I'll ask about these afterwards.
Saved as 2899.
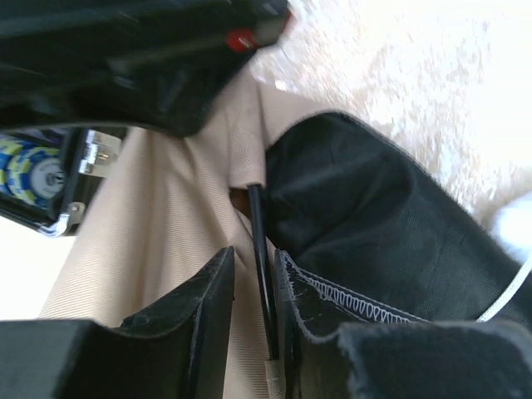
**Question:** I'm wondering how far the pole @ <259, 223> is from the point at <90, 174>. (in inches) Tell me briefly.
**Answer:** Just about 5.0 inches.

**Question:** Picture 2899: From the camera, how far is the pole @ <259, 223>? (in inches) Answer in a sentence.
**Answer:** The depth is 5.9 inches.

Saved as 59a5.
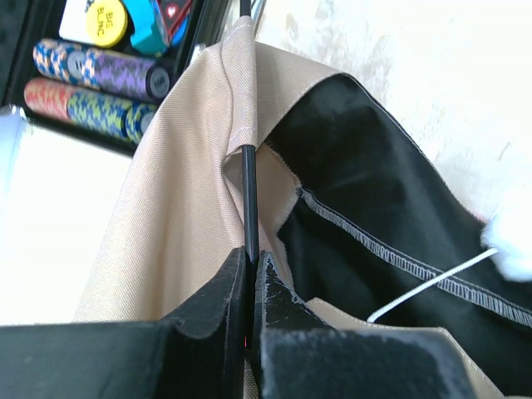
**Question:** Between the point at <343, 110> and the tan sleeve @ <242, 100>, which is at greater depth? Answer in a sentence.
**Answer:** It's the point at <343, 110>.

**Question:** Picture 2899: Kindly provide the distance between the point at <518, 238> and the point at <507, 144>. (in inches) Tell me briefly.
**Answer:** approx 1.9 inches

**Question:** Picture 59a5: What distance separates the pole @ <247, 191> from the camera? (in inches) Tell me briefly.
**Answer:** Approximately 5.5 inches.

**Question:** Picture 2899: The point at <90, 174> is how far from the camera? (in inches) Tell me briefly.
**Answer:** Roughly 8.1 inches.

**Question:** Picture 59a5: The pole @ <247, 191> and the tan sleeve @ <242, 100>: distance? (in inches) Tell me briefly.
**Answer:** Around 1.7 inches, point to point.

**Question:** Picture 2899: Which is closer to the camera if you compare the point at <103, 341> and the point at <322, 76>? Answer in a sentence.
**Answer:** It's the point at <103, 341>.

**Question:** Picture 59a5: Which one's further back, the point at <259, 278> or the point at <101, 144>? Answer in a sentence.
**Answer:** The point at <101, 144>, it's more distant.

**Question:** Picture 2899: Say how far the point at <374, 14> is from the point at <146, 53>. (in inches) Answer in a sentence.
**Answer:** That's roughly 6.6 inches.

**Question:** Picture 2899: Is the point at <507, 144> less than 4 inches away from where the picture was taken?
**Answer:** No

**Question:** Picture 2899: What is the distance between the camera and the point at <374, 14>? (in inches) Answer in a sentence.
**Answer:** It's about 7.4 inches away.

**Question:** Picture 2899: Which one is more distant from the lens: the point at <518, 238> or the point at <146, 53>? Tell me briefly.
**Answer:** Probably the point at <518, 238>.

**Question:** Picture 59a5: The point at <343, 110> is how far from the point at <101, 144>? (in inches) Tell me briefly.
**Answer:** Around 10.2 inches, point to point.

